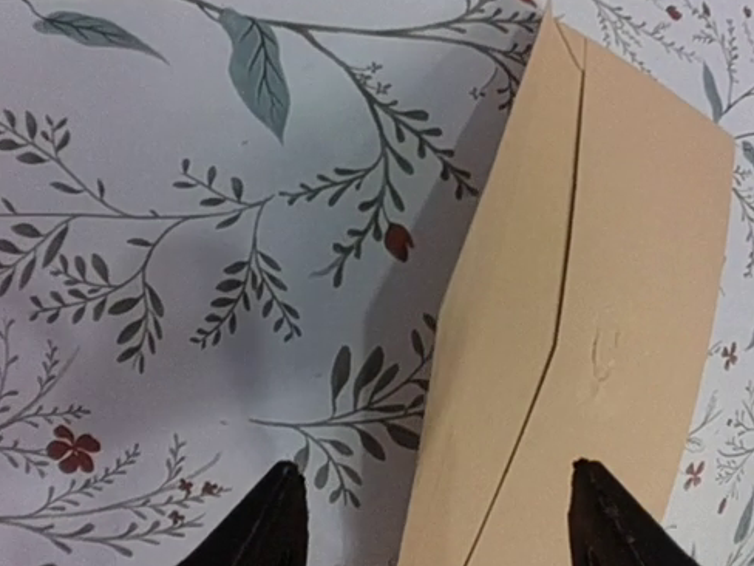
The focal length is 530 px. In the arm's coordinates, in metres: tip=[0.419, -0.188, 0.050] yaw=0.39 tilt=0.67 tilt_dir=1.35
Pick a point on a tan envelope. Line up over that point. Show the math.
Tan envelope: pixel (577, 319)
Where the gripper would land: (366, 419)
Error right in the picture: about 0.073 m
Error up in the picture: about 0.025 m
Picture right, in the arm's axes = (cos(yaw), sin(yaw)) = (cos(0.39), sin(0.39)) = (0.925, 0.380)
Picture up, in the arm's axes = (-sin(yaw), cos(yaw)) = (-0.380, 0.925)
Move = error right * picture right + error up * picture up = 0.073 * (0.925, 0.380) + 0.025 * (-0.380, 0.925) = (0.058, 0.051) m
Goal = tip + move = (0.419, -0.188) + (0.058, 0.051) = (0.477, -0.137) m
Length of the move = sqrt(0.058^2 + 0.051^2) = 0.077 m
Lined up before the move (within 0.02 m)? 0.077 >= 0.02, so no
